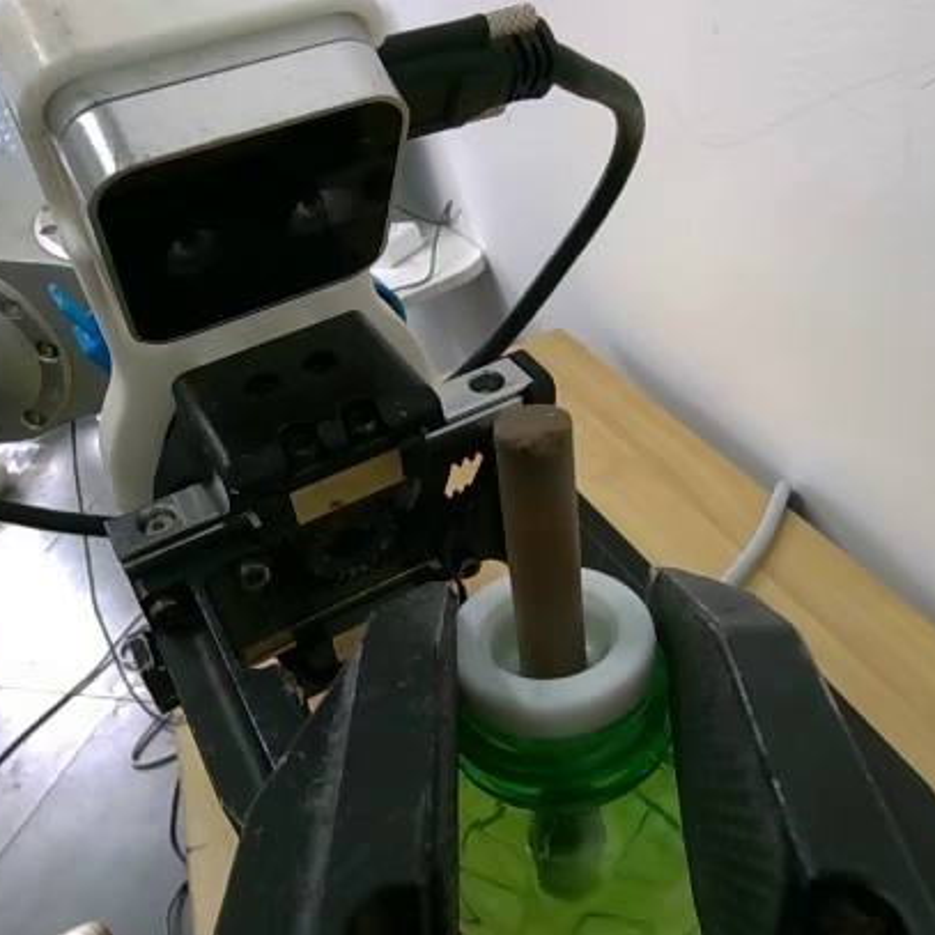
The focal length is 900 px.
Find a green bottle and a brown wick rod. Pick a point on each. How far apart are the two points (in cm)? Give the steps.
Green bottle: pixel (580, 931), depth ≈ 9.6 cm
Brown wick rod: pixel (534, 433), depth ≈ 8.0 cm
Offset in the image plane ≈ 5.2 cm
Depth offset = 9.6 - 8.0 = 1.6 cm
Distance = sqrt(offset in the image plane^2 + depth offset^2) = sqrt(5.2^2 + 1.6^2) = 5.4 cm
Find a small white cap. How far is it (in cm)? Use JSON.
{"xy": [575, 706], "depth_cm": 8.7}
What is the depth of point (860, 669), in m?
0.334
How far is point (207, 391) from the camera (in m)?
0.146
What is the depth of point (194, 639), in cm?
14.0
